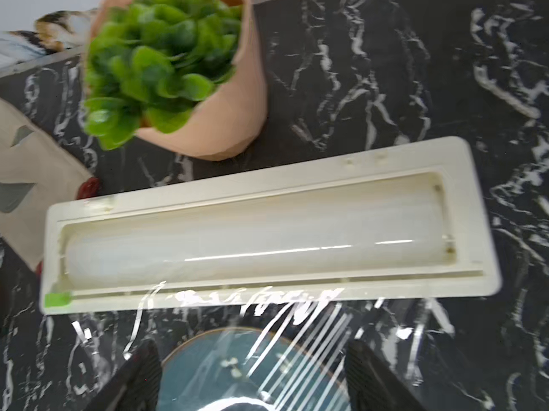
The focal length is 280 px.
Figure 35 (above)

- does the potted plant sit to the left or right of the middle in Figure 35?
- Left
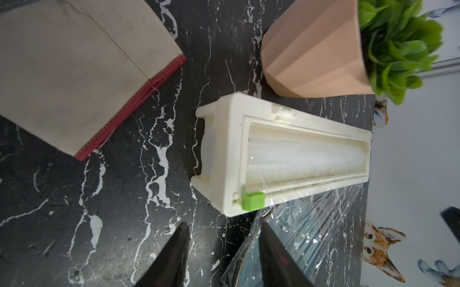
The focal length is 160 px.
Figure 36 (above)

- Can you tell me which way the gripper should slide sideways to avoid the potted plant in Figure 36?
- Left
